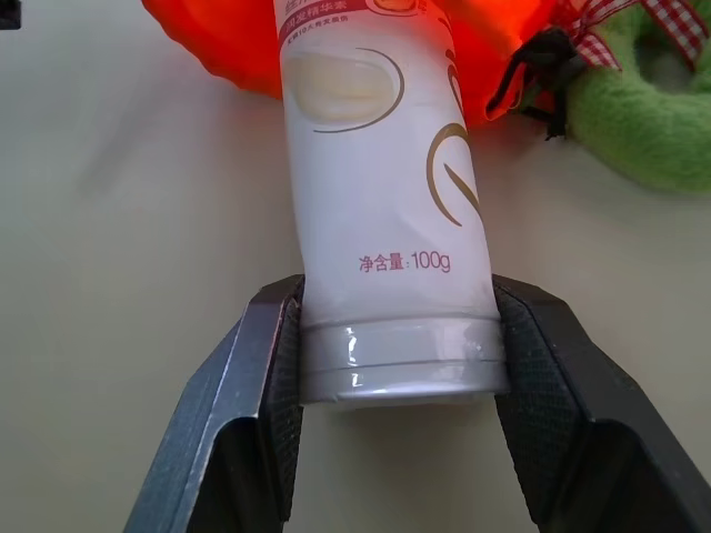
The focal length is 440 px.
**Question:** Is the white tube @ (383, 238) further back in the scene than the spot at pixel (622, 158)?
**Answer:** No.

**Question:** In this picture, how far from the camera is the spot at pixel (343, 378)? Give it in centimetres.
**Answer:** The depth is 7.7 centimetres.

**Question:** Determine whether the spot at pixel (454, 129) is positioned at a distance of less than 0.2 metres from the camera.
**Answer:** Yes.

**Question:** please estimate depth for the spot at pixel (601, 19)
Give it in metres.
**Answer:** The depth is 0.126 metres.

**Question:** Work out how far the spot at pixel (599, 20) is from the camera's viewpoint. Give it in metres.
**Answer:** That's 0.126 metres.

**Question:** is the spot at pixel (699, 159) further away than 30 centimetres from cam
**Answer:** No.

